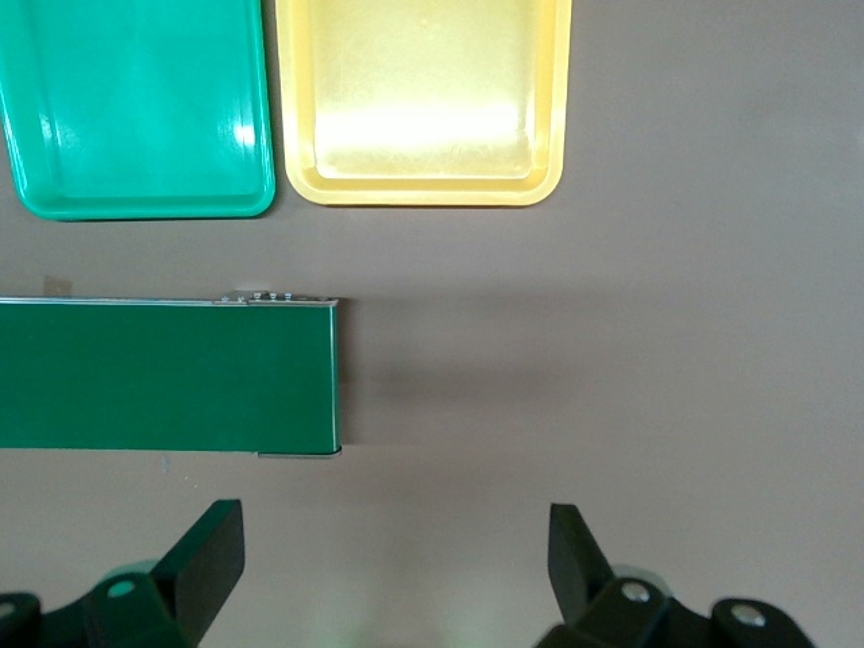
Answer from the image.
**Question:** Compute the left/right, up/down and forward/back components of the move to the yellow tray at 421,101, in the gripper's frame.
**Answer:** 1 millimetre right; 237 millimetres up; 375 millimetres forward.

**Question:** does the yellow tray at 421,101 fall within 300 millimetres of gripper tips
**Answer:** No.

